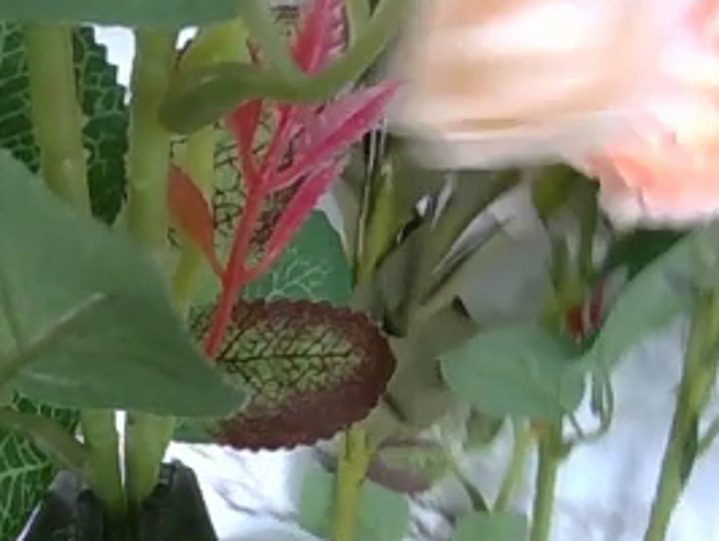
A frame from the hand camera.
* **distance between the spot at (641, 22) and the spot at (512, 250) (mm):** 68
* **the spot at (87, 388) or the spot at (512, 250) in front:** spot at (87, 388)
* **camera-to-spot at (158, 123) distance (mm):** 113
